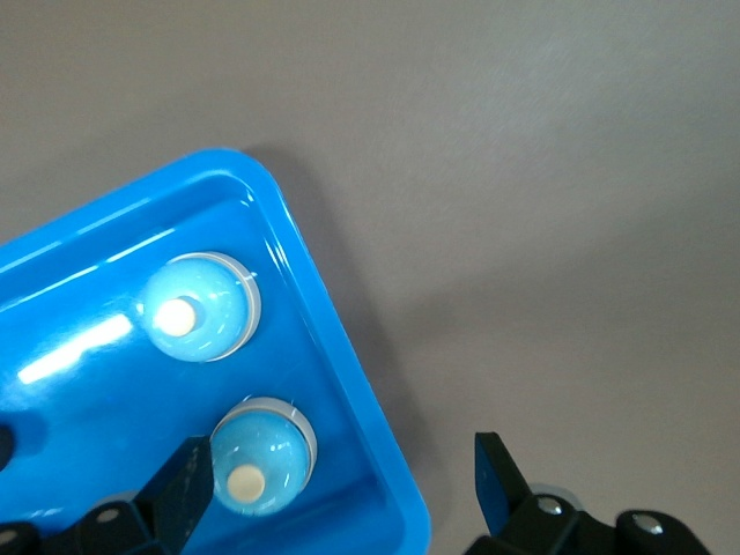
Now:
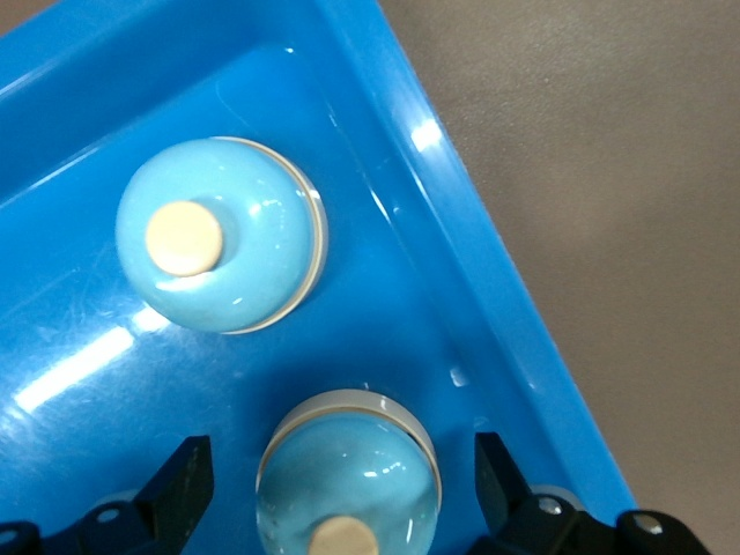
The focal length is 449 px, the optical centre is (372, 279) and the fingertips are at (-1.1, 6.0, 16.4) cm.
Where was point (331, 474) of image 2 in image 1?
[247, 443]
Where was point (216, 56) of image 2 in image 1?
[200, 205]
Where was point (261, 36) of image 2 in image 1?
[227, 196]
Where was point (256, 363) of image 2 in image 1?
[215, 379]
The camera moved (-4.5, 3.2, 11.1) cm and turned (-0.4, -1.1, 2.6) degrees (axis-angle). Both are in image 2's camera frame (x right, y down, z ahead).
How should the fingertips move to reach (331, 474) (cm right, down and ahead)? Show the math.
Same point in image 1: (247, 443)
Lens distortion: small
Without the rotation = (247, 443) rotated by (0.4, 1.1, -2.6) degrees = (264, 444)
Parallax in x = 264 − 331 = -67 px
Pixels from centre = 264 − 372 = -108 px
Depth = (focal length × move right − pixels from centre × move ahead) / parallax = (449 × (-4.5) − (-108) × 11.1) / (-67) = (-2020.5 − (-1198.8)) / (-67) = -821.7 / (-67) = 12.3 cm
Right of the camera = (x − centre x) × depth / focal length = (331 − 372) × 12.3 / 449 = -1.1 cm
Down from the camera = (y − centre y) × depth / focal length = (474 − 279) × 12.3 / 449 = 5.3 cm
Offset = (right, down, depth) − fingertips = (-1.1, 5.3, 12.3) − (-1.1, 6.0, 16.4) = (0.0, -0.7, -4.1) cm
Is that point where the fingertips would close? maybe
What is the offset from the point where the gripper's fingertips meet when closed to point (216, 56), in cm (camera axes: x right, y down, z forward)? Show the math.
Same point in image 1: (200, 205)
Lens distortion: small
Without the rotation = (200, 205) rotated by (0.4, 1.1, -2.6) degrees = (206, 210)
Parallax in y = 210 − 56 = 154 px
Pixels from centre = 210 − 279 = -69 px
Depth = (focal length × move down − pixels from centre × move ahead) / parallax = (449 × 3.2 − (-69) × 11.1) / 154 = (1436.8 − (-765.9)) / 154 = 2202.7 / 154 = 14.3 cm
Right of the camera = (x − centre x) × depth / focal length = (216 − 372) × 14.3 / 449 = -5.0 cm
Down from the camera = (y − centre y) × depth / focal length = (56 − 279) × 14.3 / 449 = -7.1 cm
Offset = (right, down, depth) − fingertips = (-5.0, -7.1, 14.3) − (-1.1, 6.0, 16.4) = (-3.9, -13.1, -2.1) cm
Is that point where the fingertips would close? no
